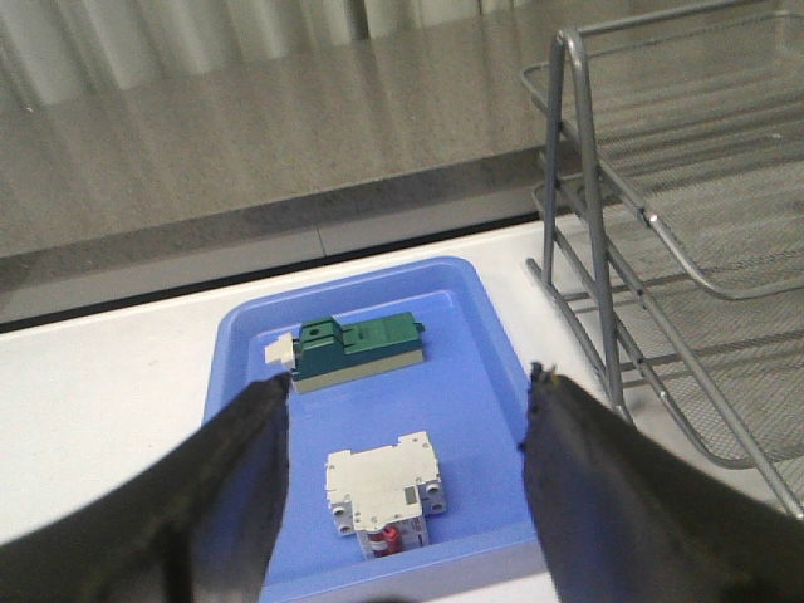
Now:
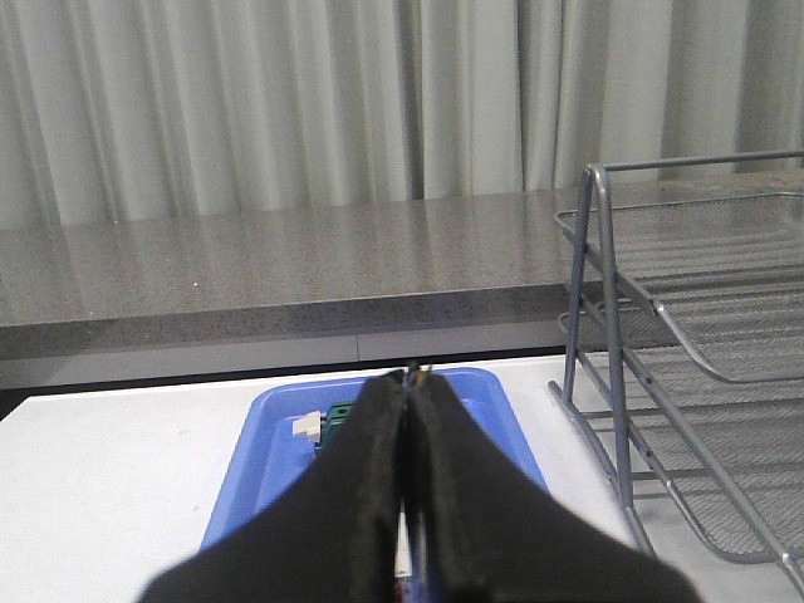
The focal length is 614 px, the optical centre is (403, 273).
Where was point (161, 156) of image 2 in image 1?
[59, 24]
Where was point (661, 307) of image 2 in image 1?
[653, 216]
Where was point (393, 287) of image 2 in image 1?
[350, 172]
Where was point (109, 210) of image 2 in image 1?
[18, 96]
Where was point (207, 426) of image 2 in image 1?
[176, 352]
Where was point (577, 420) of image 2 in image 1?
[557, 303]
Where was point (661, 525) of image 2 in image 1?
[649, 417]
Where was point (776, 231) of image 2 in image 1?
[768, 67]
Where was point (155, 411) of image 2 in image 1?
[118, 340]
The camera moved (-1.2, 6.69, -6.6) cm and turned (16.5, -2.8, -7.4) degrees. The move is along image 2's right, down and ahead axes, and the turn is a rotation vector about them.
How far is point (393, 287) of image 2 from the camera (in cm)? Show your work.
In image 1: (350, 172)
Lens distortion: small
Corrected for the turn = (350, 172) rotated by (-16.5, 2.8, 7.4) degrees = (382, 346)
Parallax in y = 346 − 287 = 59 px
Pixels from centre = 346 − 273 = 73 px
Depth = (focal length × move down − pixels from centre × move ahead) ÷ parallax = (614 × 6.69 − 73 × (-6.6)) ÷ 59 = (4107.66 − (-481.8)) ÷ 59 = 4589.46 ÷ 59 = 77.8 cm
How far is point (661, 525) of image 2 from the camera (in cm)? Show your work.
In image 1: (649, 417)
Lens distortion: small
Corrected for the turn = (649, 417) rotated by (-16.5, 2.8, 7.4) degrees = (683, 668)
Parallax in y = 668 − 525 = 143 px
Pixels from centre = 668 − 273 = 395 px
Depth = (focal length × move down − pixels from centre × move ahead) ÷ parallax = (614 × 6.69 − 395 × (-6.6)) ÷ 143 = (4107.66 − (-2607)) ÷ 143 = 6714.66 ÷ 143 = 47.0 cm
